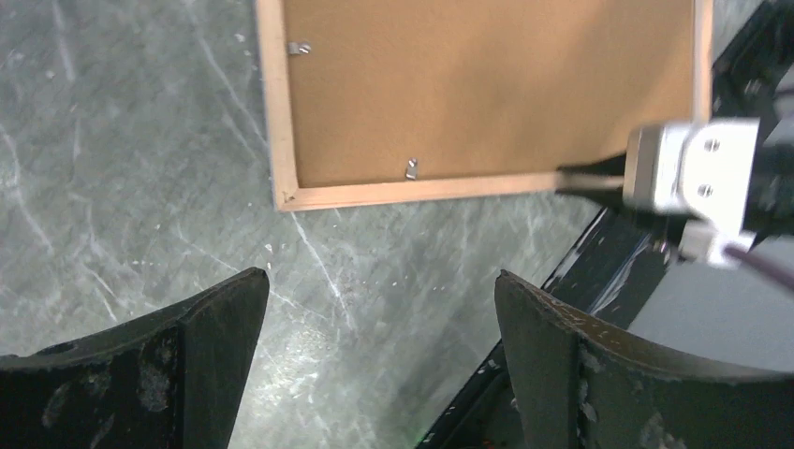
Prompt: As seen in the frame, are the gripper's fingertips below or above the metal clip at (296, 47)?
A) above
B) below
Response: B) below

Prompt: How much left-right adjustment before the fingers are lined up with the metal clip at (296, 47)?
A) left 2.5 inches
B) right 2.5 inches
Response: A) left 2.5 inches

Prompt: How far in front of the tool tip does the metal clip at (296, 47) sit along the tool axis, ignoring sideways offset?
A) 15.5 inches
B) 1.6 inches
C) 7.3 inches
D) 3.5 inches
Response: C) 7.3 inches

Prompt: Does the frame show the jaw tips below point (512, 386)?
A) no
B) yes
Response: A) no

